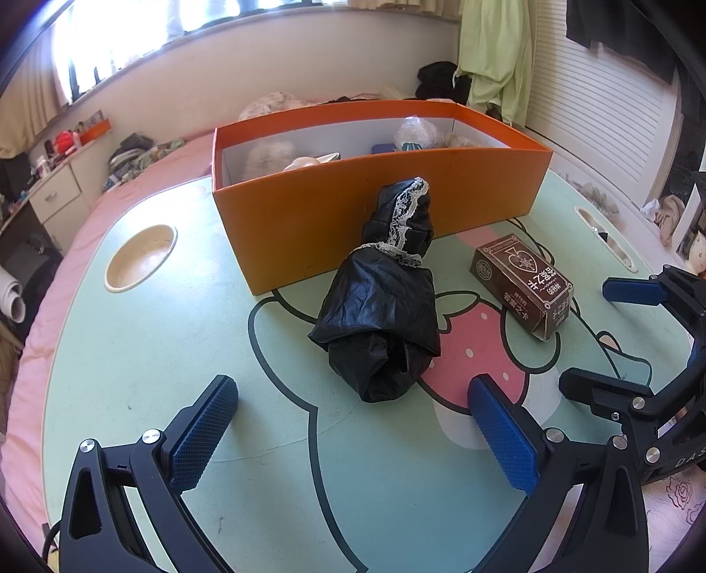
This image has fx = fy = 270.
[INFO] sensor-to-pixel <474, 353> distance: 4.8 inches.
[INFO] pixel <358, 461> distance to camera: 3.8 inches.
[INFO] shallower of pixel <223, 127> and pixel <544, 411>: Pixel <544, 411>.
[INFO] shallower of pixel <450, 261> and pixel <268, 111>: Pixel <450, 261>.
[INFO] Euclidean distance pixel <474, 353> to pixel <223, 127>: 8.9 inches.
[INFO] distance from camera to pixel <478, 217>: 6.8 inches.
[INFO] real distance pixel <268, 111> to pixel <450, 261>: 39.9 inches.
